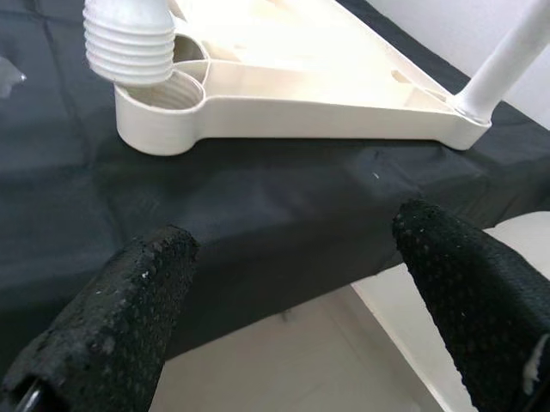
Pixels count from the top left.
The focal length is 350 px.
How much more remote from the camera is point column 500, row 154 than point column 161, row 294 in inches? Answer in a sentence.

Point column 500, row 154 is farther by 14.8 in.

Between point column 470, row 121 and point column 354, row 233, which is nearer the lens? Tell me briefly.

Should be point column 354, row 233.

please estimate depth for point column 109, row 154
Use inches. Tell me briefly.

Somewhere near 8.8 in.

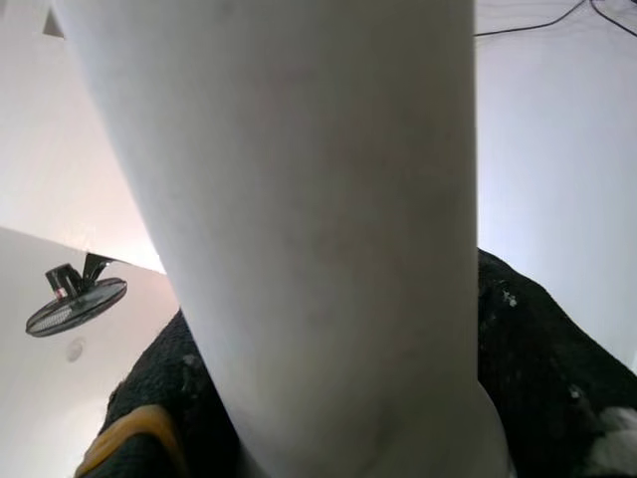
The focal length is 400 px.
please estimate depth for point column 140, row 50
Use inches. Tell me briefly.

Somewhere near 2.0 in.

